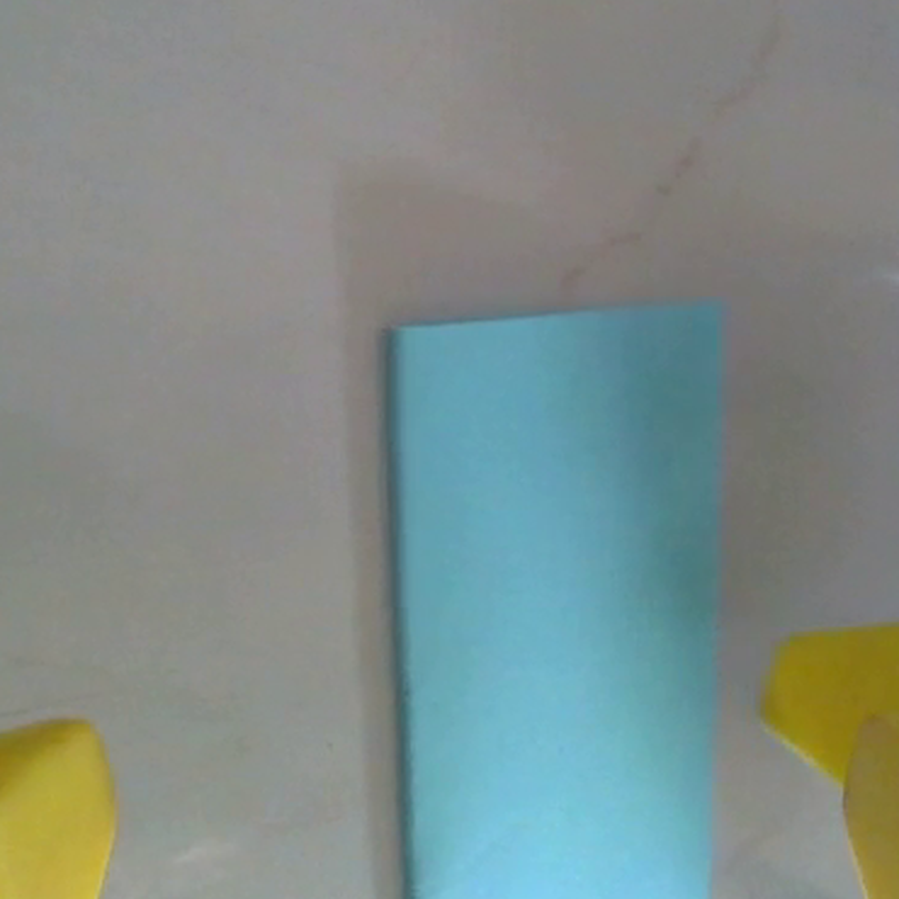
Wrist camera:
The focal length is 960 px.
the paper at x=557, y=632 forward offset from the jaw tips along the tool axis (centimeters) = 8
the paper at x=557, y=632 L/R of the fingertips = right
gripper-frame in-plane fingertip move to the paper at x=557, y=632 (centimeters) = right 2, down 5
